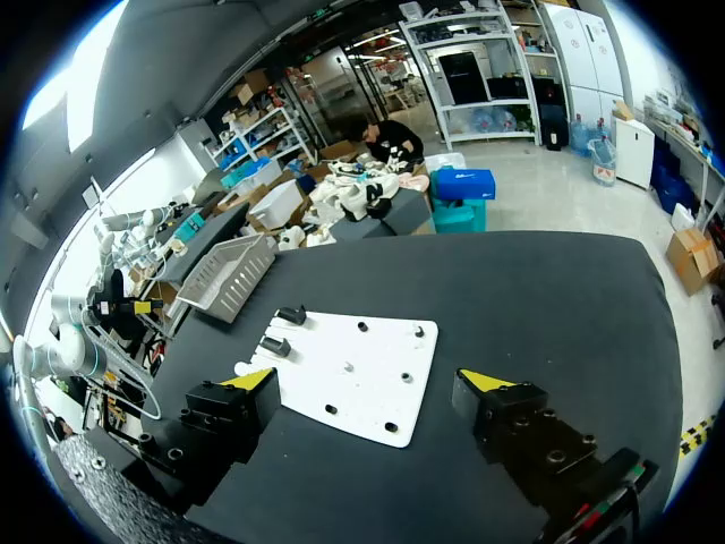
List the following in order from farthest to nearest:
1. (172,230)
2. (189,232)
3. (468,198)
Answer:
(172,230), (189,232), (468,198)

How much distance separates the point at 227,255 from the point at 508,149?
2898 millimetres

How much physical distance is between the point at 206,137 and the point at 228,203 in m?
2.721

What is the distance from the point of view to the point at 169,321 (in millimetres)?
2186

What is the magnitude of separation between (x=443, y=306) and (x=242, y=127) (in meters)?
4.459

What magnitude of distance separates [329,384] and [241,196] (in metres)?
2.690

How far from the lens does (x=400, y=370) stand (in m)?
0.268

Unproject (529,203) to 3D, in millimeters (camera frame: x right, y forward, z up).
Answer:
(1214, 1417, 609)

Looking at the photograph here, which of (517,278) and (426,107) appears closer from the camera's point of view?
(517,278)

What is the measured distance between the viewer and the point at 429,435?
209 mm

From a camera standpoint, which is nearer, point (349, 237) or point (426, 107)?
point (349, 237)

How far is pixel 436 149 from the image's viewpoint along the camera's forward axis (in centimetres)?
270.1

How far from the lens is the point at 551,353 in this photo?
204 mm

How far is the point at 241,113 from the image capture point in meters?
2.779

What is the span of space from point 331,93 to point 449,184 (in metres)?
3.282

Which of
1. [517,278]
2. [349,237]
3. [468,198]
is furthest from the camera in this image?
[468,198]

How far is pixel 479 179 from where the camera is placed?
3.581 ft

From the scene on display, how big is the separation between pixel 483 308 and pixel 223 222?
156.2 centimetres

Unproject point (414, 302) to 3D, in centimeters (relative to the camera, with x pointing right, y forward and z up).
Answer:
(6.6, 33.5, -2.5)

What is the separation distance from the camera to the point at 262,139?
326.0 centimetres

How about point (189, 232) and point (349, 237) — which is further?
point (189, 232)

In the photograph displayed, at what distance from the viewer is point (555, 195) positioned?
1358mm

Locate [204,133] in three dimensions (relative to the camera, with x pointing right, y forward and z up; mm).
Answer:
(-3556, 3518, 3310)
